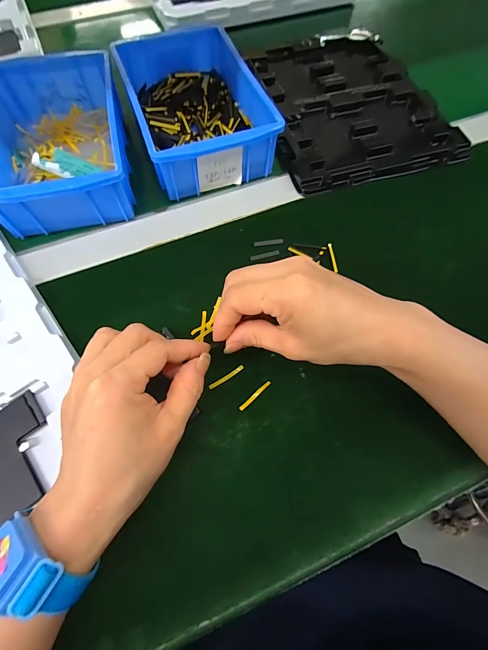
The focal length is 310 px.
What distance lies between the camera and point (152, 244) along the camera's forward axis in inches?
12.66

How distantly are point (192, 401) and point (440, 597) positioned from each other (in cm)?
23.1

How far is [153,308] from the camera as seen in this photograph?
0.292m

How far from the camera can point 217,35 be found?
1.256 feet

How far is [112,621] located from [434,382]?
0.255 m

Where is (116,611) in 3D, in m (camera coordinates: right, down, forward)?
(-0.082, 0.185, 0.202)

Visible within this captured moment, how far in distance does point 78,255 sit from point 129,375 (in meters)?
0.193

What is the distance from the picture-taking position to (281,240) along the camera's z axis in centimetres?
32.4

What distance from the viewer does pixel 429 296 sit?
31.6 centimetres

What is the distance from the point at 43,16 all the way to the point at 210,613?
2.565 feet

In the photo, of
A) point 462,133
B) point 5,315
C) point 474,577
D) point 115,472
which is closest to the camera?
point 115,472

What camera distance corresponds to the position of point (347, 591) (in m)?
0.269

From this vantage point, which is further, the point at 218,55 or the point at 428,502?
the point at 218,55

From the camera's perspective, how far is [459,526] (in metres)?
0.808

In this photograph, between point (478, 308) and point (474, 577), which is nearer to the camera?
point (478, 308)

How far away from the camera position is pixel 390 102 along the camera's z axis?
1.387ft

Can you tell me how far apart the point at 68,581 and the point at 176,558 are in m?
0.075

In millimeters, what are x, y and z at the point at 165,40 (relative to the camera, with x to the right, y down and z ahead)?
(-94, -340, 375)

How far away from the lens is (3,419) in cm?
24.6

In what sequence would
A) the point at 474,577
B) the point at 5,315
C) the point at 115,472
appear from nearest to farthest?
1. the point at 115,472
2. the point at 5,315
3. the point at 474,577

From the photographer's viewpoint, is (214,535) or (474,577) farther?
(474,577)

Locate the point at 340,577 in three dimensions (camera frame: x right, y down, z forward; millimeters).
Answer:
(90, 236, 293)

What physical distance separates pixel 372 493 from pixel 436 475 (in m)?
0.052
